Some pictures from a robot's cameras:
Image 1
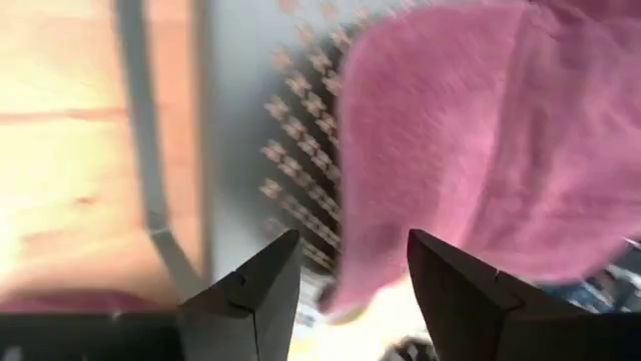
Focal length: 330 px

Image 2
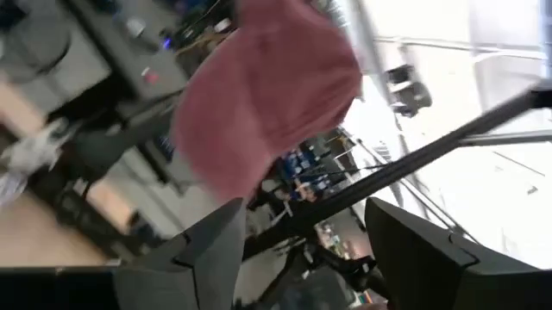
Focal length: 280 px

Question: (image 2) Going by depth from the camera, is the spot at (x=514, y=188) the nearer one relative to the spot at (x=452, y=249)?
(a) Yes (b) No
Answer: (b) No

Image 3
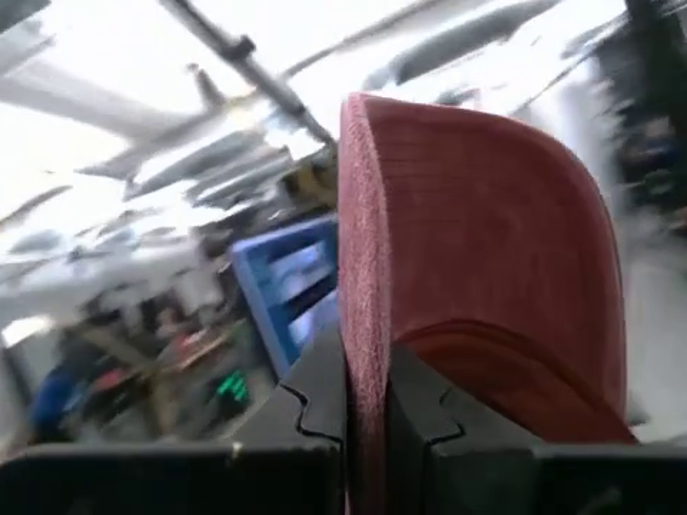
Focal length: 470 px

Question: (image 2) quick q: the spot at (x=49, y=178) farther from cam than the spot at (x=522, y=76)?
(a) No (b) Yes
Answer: (a) No

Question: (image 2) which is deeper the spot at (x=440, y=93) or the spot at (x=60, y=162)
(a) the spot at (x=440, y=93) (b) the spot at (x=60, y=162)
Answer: (a) the spot at (x=440, y=93)

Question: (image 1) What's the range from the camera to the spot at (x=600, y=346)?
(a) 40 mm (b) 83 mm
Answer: (a) 40 mm

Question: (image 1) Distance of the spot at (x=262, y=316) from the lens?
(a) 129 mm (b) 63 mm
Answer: (b) 63 mm

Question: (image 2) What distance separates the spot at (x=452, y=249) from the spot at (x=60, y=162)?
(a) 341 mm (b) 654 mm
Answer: (b) 654 mm

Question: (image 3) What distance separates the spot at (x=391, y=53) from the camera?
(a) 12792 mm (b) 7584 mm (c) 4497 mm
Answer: (c) 4497 mm

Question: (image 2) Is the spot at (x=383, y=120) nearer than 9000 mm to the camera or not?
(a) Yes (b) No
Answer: (a) Yes

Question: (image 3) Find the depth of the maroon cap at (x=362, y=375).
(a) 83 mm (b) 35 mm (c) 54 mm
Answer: (a) 83 mm

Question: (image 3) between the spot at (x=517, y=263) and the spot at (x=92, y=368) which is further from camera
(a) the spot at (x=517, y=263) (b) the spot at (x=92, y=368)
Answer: (b) the spot at (x=92, y=368)

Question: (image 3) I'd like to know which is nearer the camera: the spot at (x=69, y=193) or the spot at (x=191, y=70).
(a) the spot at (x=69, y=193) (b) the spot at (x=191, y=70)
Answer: (b) the spot at (x=191, y=70)

